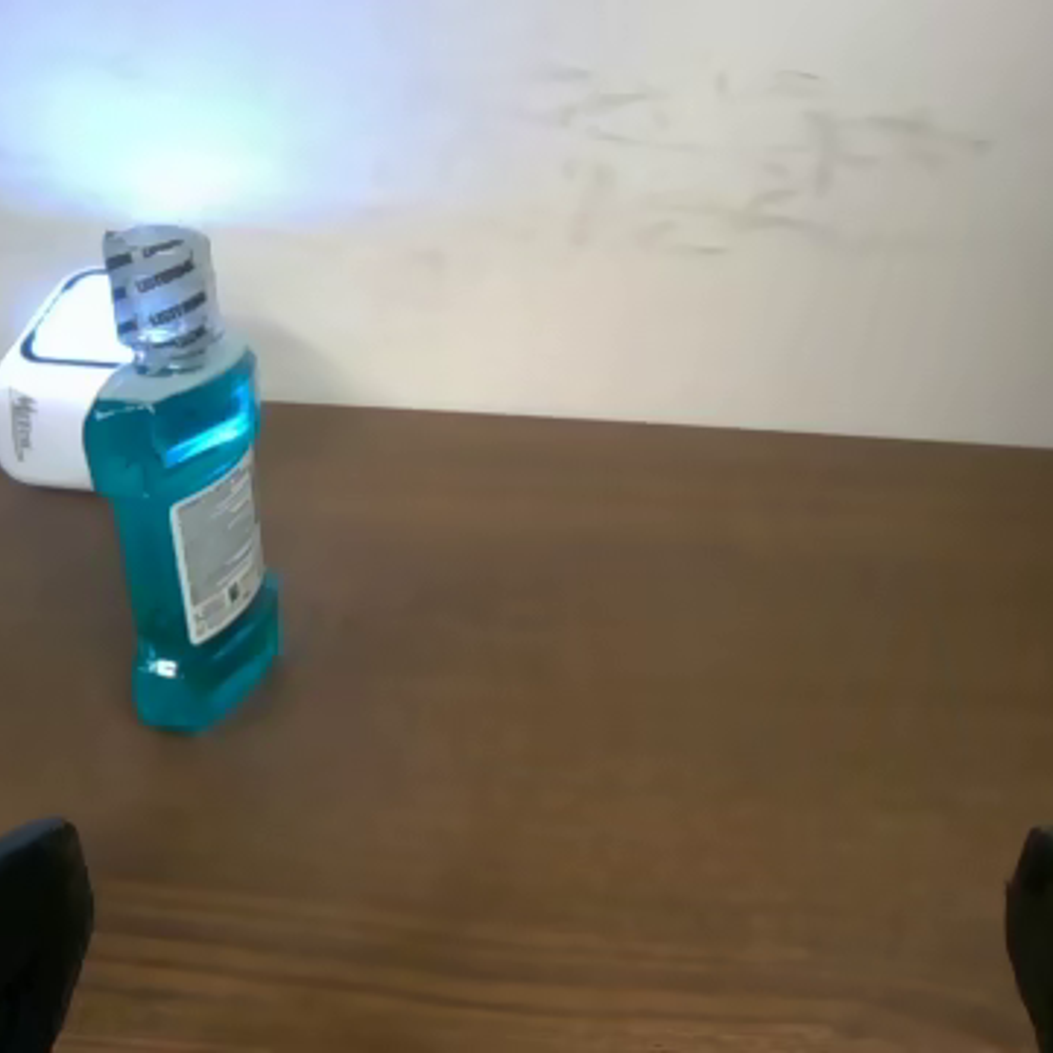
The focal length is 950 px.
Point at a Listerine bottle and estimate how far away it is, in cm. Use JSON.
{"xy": [174, 422], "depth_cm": 29.9}
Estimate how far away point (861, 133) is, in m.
0.546
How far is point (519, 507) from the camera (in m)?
0.525
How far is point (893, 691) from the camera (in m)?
0.400
